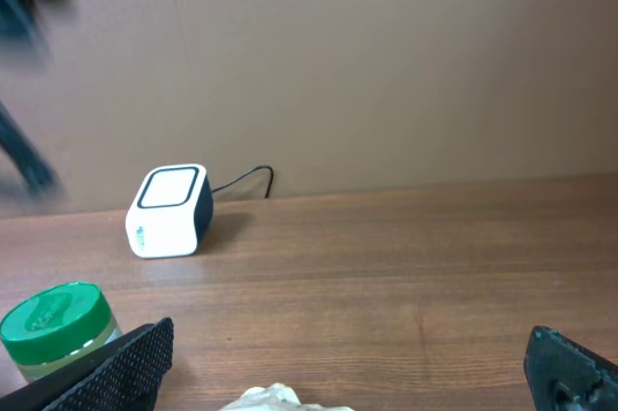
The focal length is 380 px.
The axial distance from the jaws to the round green lid located at x=61, y=318 is 5 in.
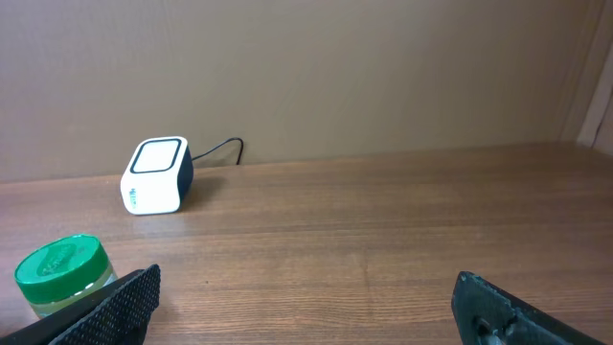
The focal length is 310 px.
The axial distance from the jaws to the round green lid located at x=67, y=264 is 5 in.
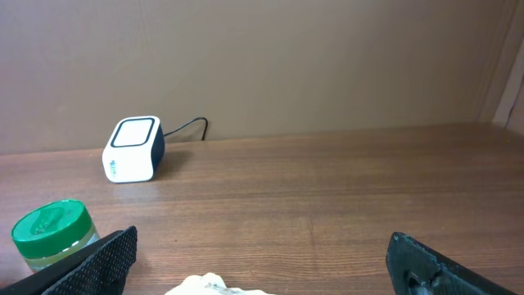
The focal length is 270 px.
The axial distance from the jaws to the round green lid located at x=55, y=225 is 5 in.
